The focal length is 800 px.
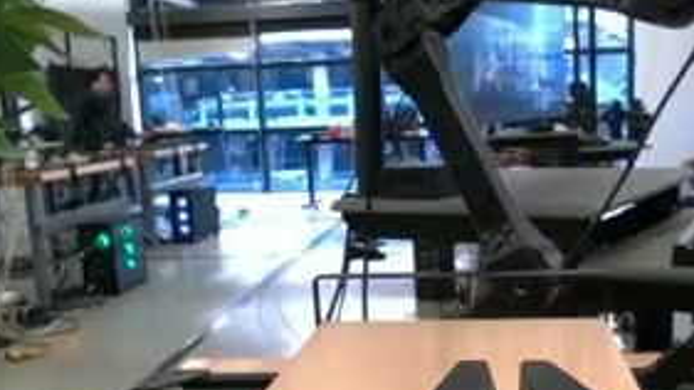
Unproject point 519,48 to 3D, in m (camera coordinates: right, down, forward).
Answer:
(0.319, -0.267, 1.457)

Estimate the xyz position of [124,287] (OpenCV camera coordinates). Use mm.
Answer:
(-1419, 608, 5320)

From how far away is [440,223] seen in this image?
120.9 cm

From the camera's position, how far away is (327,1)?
5713 millimetres

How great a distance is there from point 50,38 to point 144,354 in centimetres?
368.6

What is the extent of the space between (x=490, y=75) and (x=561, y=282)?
24.89 inches

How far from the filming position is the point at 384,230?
1.29m

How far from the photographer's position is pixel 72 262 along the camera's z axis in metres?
5.21

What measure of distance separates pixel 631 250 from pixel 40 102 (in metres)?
0.99

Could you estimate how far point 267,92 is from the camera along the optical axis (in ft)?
19.05

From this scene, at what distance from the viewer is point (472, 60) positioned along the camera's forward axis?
126.6 centimetres

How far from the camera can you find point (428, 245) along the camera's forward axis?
4.153 ft

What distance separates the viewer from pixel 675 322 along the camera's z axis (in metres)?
1.01

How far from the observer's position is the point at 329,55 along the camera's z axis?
18.718 ft

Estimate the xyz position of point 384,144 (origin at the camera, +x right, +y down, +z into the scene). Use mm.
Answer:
(68, -85, 1388)
